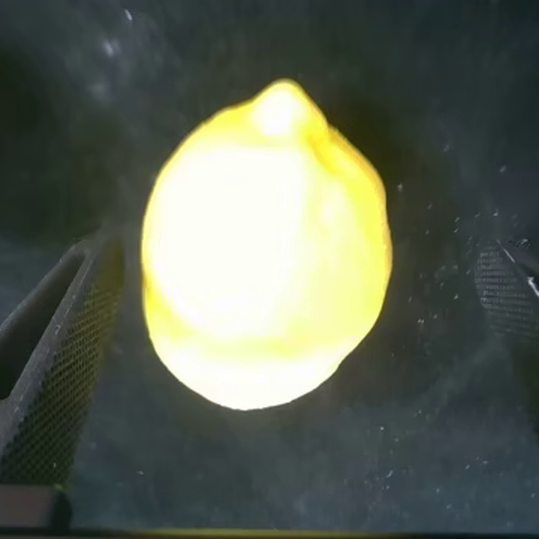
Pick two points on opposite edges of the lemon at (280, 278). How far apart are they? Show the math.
Physical span: about 6.0 cm
Edges: (169, 157), (348, 352)
Span in pixels = sqrt((348 - 169)^2 + (352 - 157)^2) = 265 px
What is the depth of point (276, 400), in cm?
12.3
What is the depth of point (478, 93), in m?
0.134
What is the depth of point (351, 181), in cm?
10.3
